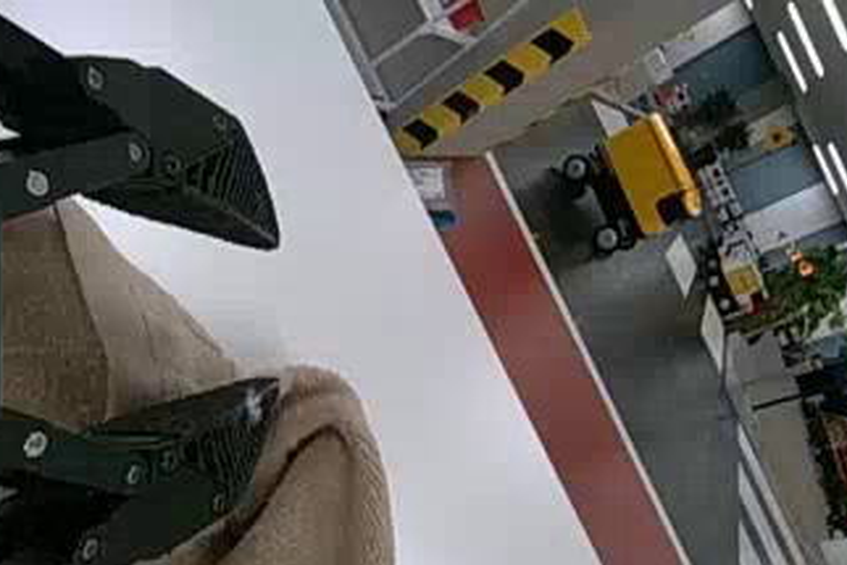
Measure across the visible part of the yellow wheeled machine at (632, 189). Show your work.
Physical size ≈ 68.9 cm
Edges: (608, 140), (653, 231)
Size in the image = √((653 − 608)² + (231 − 140)²) = 102 px
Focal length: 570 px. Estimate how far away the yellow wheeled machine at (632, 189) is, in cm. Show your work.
Depth = focal length × physical size / size in the image = 570 × 68.9 / 102 = 385.0 cm
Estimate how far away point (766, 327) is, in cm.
805.5
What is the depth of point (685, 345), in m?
5.486
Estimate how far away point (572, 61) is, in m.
2.036
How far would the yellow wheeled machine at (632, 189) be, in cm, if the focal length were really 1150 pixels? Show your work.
Depth = focal length × physical size / size in the image = 1150 × 68.9 / 102 = 776.8 cm
